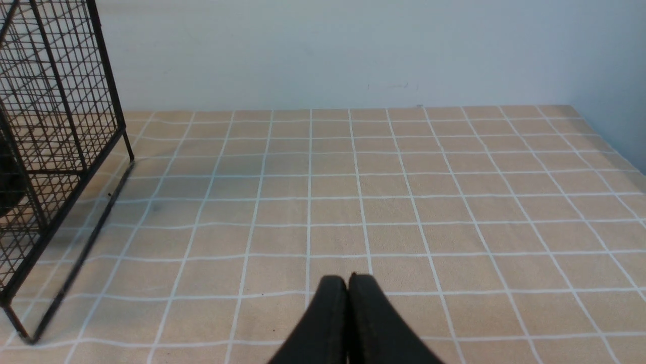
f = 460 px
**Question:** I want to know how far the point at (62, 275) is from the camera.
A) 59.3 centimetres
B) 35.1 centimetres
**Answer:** B)

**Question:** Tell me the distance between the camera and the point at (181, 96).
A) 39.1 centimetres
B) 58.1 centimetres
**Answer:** B)

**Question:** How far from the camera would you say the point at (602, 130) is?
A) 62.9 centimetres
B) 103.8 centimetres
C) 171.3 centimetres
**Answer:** A)

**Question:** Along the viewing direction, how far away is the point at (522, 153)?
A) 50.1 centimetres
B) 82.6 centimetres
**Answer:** A)

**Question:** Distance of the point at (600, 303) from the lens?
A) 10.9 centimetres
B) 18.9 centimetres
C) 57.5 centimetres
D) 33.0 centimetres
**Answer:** D)

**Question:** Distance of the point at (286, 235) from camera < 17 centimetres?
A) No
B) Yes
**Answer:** A)

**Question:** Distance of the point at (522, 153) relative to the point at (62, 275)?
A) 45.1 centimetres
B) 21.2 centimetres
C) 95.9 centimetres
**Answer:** A)

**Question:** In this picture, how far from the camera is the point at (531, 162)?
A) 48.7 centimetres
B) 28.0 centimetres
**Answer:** A)

